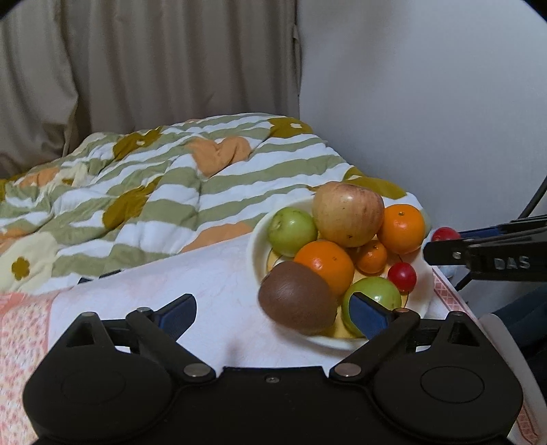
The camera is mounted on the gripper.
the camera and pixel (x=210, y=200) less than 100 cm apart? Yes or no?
Yes.
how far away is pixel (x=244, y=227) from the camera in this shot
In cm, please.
About 52.7 cm from the camera.
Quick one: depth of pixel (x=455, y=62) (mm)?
Around 421 mm.
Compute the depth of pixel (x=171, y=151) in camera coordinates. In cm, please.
It's roughly 82.5 cm from the lens.
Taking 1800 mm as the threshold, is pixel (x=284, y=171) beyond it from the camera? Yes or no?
No.
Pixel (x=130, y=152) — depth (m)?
Pixel (x=130, y=152) sits about 0.873 m away.
